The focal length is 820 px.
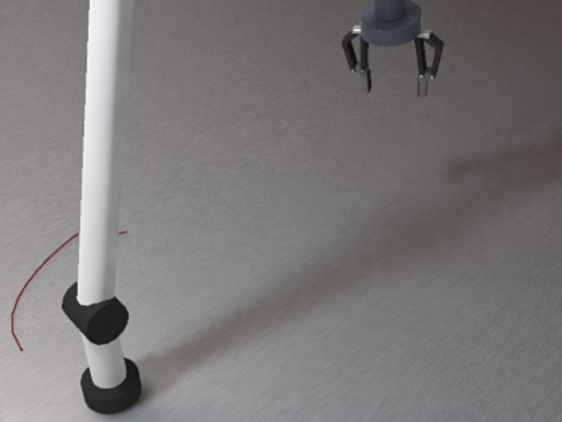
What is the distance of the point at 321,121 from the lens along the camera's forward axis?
5.558ft

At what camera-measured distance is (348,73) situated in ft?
6.123

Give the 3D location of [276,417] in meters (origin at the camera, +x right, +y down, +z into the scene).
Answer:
(-0.006, 0.267, 1.080)

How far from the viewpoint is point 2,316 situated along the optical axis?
1.252 m

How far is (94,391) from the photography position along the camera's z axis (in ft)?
3.537

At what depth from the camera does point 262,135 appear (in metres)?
1.661

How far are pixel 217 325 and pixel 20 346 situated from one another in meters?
0.290

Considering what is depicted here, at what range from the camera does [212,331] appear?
1.211 meters

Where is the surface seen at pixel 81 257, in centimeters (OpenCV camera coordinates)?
(-24.0, 5.6, 98.1)

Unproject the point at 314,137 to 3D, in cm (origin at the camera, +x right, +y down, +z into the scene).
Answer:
(6.7, -14.6, 164.3)

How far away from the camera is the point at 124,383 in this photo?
1088 mm

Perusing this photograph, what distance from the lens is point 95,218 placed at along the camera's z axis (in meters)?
0.947

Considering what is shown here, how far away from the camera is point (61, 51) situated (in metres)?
2.035
